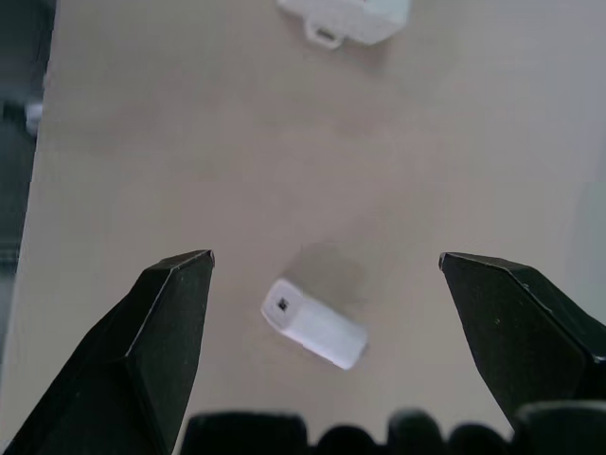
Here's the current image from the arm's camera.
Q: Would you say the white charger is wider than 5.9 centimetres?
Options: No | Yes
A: No
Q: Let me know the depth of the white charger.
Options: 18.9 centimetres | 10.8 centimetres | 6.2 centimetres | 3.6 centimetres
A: 18.9 centimetres
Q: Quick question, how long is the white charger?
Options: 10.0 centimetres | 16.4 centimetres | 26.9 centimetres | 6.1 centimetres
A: 6.1 centimetres
